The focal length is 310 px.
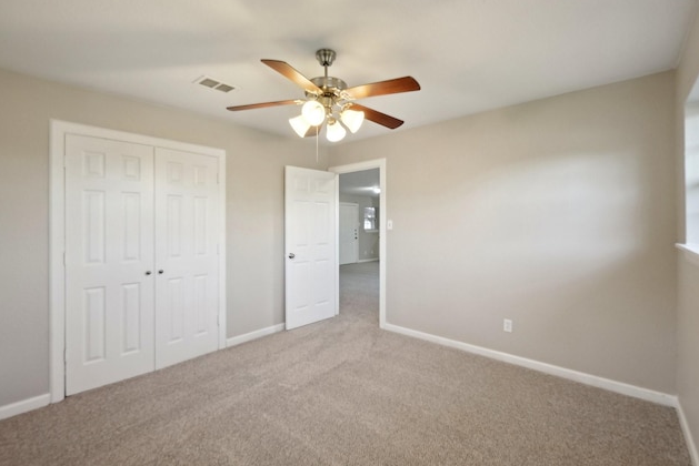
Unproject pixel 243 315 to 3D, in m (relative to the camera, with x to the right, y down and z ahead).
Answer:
(-1.18, 0.92, 3.52)

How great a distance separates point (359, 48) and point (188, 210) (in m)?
2.17

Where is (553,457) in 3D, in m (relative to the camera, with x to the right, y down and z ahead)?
(1.15, 1.26, 1.77)

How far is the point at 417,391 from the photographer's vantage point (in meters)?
2.45

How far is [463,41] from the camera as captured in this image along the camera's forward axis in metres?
1.90

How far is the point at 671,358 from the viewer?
88.6 inches

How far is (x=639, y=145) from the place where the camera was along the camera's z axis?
7.64ft

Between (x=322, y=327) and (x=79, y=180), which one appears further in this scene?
(x=322, y=327)

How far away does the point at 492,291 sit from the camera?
3.06 m

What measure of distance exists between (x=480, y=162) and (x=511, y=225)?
69cm

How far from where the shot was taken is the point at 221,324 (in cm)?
331

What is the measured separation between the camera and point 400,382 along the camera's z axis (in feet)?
8.50

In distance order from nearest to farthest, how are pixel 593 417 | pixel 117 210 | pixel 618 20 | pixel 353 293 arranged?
pixel 618 20 → pixel 593 417 → pixel 117 210 → pixel 353 293

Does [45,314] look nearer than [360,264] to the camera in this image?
Yes

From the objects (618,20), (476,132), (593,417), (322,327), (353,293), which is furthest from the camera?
(353,293)

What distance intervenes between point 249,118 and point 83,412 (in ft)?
9.05

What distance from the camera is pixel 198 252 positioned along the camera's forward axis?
10.3ft

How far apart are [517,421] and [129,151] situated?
361 centimetres

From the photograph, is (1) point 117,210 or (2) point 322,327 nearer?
(1) point 117,210

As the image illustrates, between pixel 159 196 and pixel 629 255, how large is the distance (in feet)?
12.8

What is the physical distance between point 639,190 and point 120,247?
412 centimetres

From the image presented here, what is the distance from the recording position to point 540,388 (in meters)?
2.48

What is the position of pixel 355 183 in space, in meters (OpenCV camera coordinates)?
(0.14, -1.23, 7.83)
